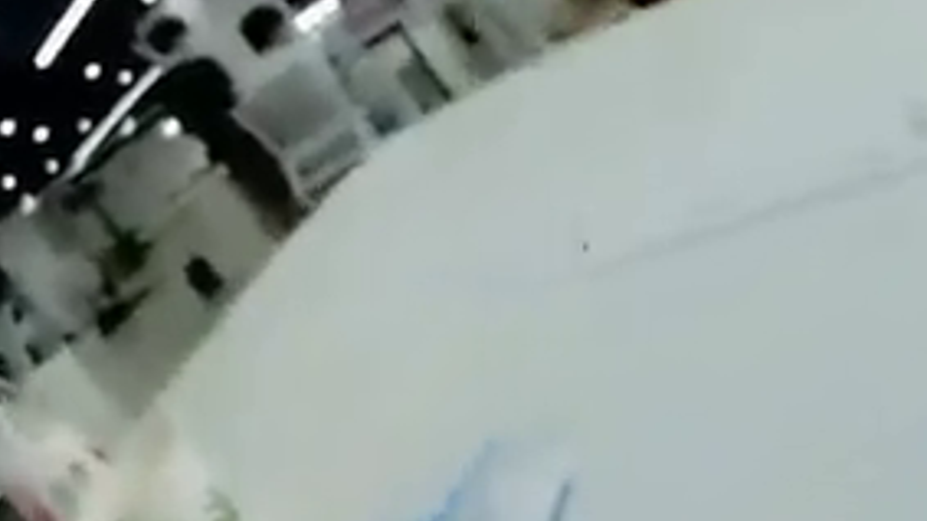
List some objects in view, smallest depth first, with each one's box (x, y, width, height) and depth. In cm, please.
- white chair: [236, 39, 141, 164]; 272.7 cm
- white chair: [341, 20, 104, 118]; 327.6 cm

